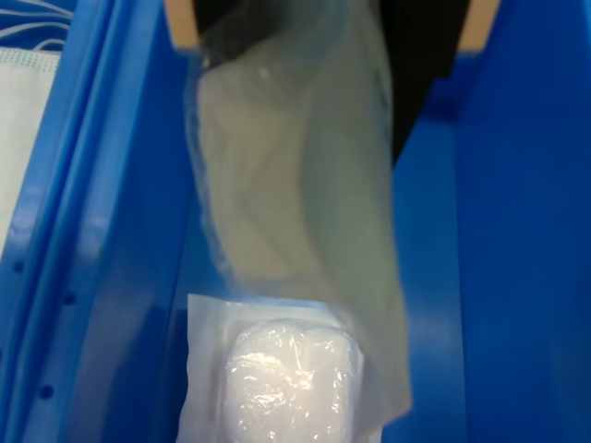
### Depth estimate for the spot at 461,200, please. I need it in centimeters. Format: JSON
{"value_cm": 27.2}

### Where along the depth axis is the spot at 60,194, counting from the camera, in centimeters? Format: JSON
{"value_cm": 13.8}

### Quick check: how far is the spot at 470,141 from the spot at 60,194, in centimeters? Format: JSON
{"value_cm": 19.3}

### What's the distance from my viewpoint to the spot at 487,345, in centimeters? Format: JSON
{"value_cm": 22.3}

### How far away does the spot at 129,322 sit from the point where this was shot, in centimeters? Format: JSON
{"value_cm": 16.5}

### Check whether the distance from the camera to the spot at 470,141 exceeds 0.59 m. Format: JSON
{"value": false}

